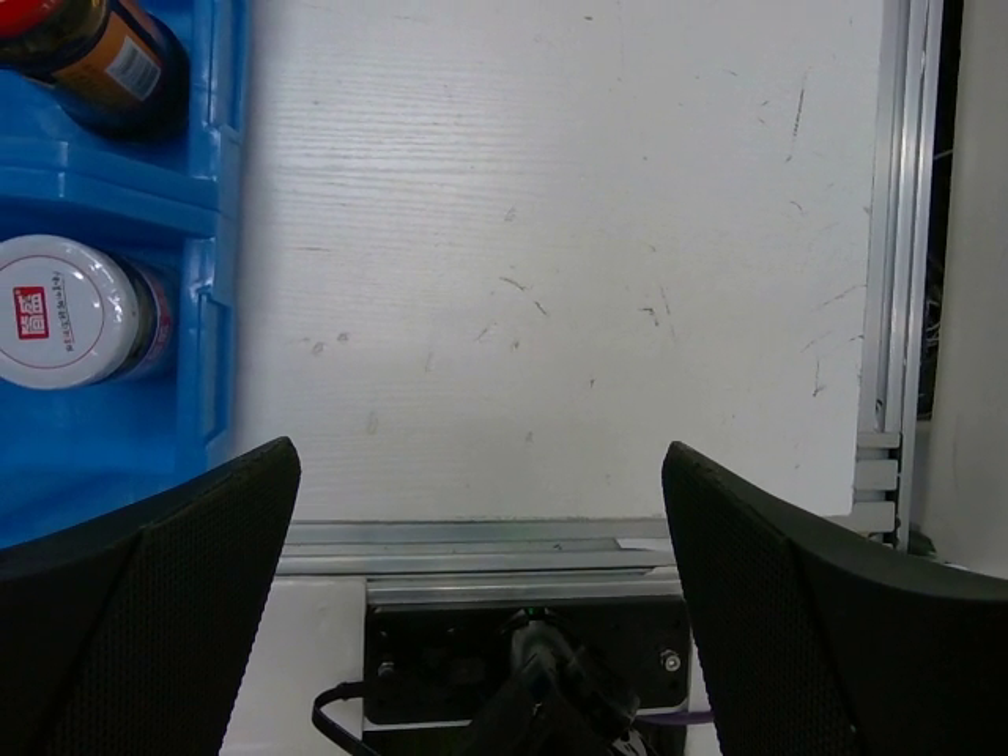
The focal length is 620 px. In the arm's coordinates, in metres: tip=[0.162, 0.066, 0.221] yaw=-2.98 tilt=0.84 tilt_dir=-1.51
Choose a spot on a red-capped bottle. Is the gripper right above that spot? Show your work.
Red-capped bottle: at (111, 62)
Where the gripper would land: (450, 396)
Gap right in the picture: about -0.144 m
Gap up in the picture: about 0.144 m
Picture right, in the arm's axes = (cos(yaw), sin(yaw)) = (cos(-2.98), sin(-2.98)) = (-0.987, -0.161)
Picture up, in the arm's axes = (-sin(yaw), cos(yaw)) = (0.161, -0.987)
Move = gap right * picture right + gap up * picture up = -0.144 * (-0.987, -0.161) + 0.144 * (0.161, -0.987) = (0.165, -0.119) m
Target = tip + move = (0.162, 0.066) + (0.165, -0.119) = (0.327, -0.053) m
Distance to move = sqrt(0.165^2 + (-0.119)^2) = 0.203 m
Lined up (within 0.02 m)? 0.203 >= 0.02, so no
